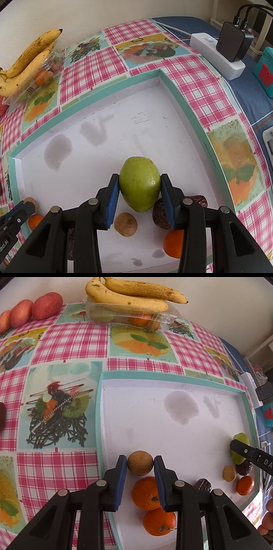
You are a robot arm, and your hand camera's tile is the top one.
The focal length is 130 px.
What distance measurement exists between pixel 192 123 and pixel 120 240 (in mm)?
160

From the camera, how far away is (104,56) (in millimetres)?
219

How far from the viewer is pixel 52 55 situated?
180mm

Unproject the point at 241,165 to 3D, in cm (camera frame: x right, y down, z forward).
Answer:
(13.7, 3.5, 12.4)

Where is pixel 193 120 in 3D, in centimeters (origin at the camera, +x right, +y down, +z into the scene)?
(5.9, -1.7, 12.5)

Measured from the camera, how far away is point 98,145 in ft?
0.511

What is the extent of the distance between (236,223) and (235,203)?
9.7 centimetres

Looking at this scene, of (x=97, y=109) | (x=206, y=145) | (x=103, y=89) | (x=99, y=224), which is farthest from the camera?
(x=97, y=109)

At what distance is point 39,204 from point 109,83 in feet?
0.736

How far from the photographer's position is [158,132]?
14.9 cm

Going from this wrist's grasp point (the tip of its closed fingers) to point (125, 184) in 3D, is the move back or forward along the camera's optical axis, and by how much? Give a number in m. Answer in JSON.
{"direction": "back", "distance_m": 0.020}

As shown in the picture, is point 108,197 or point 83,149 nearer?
point 108,197

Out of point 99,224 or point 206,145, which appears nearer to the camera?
point 99,224

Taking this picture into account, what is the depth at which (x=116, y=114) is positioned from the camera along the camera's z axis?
0.541 ft

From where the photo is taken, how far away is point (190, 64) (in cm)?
17.3

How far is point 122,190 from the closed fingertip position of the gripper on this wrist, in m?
0.024

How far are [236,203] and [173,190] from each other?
10.9cm

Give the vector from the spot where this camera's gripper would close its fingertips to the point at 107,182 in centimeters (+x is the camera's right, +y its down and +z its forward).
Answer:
(-3.7, 0.8, 1.4)

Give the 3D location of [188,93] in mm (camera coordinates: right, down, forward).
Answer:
(71, -61, 163)

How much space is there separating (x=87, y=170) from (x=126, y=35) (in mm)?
306

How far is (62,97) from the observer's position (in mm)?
192

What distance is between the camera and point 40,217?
123 mm

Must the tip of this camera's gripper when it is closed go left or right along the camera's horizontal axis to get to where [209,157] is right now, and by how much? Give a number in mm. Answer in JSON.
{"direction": "right", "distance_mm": 71}

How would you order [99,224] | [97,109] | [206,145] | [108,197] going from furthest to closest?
[97,109]
[206,145]
[108,197]
[99,224]

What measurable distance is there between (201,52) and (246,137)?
174 mm

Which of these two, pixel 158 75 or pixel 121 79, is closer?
pixel 158 75

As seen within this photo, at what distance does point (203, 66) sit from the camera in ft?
0.553
